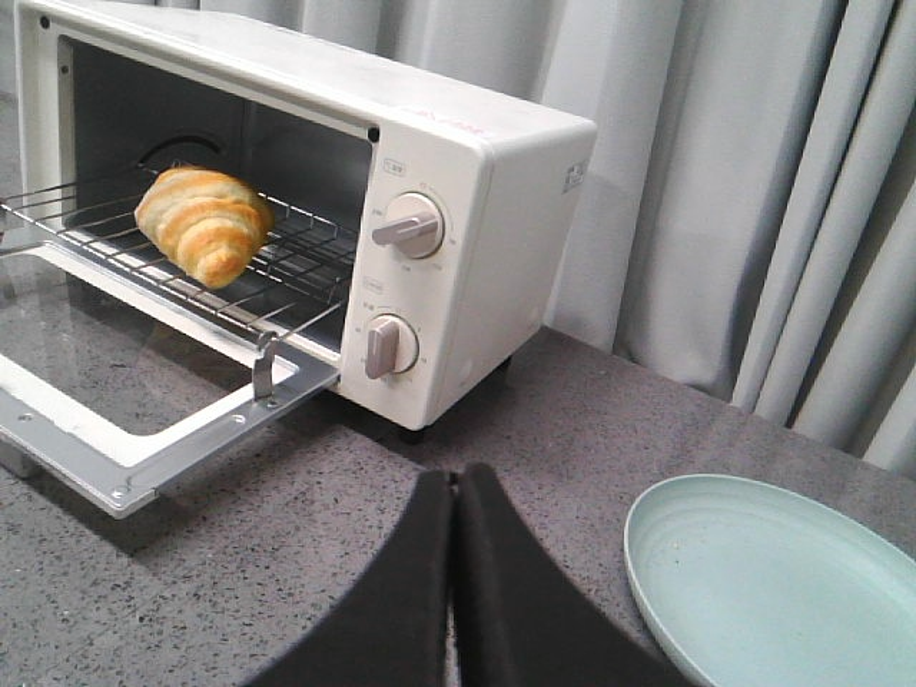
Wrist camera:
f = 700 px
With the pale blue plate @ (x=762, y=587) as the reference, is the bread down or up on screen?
up
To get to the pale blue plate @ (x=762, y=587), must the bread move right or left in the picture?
right
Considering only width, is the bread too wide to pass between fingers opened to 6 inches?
no
